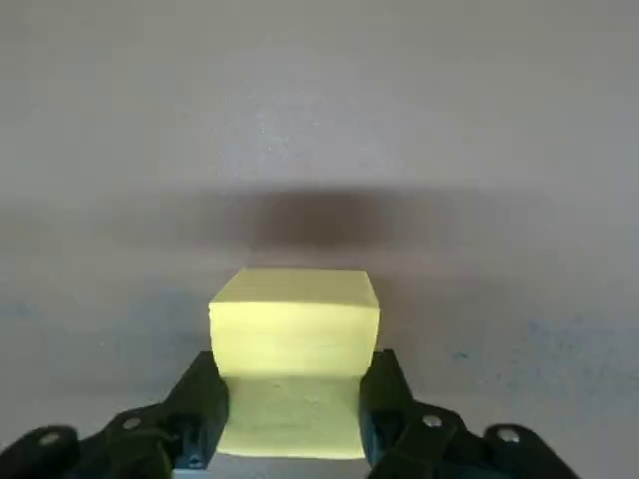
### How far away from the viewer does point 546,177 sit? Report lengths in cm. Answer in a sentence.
That's 18.8 cm.

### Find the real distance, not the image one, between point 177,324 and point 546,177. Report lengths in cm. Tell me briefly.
~20.0 cm

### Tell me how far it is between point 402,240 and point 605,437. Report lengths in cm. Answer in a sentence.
The distance is about 15.6 cm.

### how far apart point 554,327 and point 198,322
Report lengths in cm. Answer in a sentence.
That's roughly 18.5 cm.

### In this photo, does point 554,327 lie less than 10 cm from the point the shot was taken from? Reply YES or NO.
NO.

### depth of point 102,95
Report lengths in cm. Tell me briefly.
Roughly 18.3 cm.

